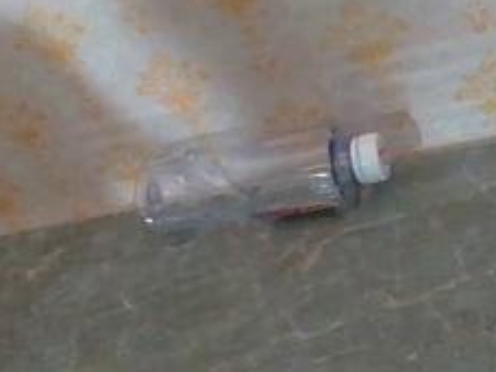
Prompt: Which of the image's two halves, right or left, should you print if you want the white cap at (366, 149) out of the print?
Response: left

Prompt: Which of the white cap at (366, 149) or the bottle at (240, 175) would come nearer the other if slid leftward in the camera's view?
Response: the white cap

